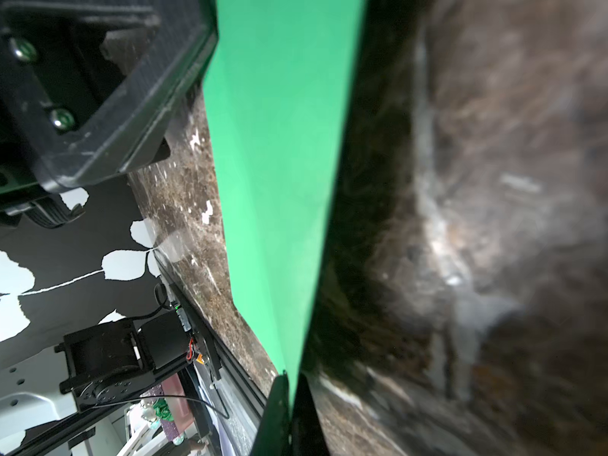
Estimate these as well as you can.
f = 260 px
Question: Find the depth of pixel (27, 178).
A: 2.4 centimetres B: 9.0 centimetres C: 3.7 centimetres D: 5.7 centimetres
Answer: B

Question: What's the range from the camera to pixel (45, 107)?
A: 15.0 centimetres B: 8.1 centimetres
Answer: B

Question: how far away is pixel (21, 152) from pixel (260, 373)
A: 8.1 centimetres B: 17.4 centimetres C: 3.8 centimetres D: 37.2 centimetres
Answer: B

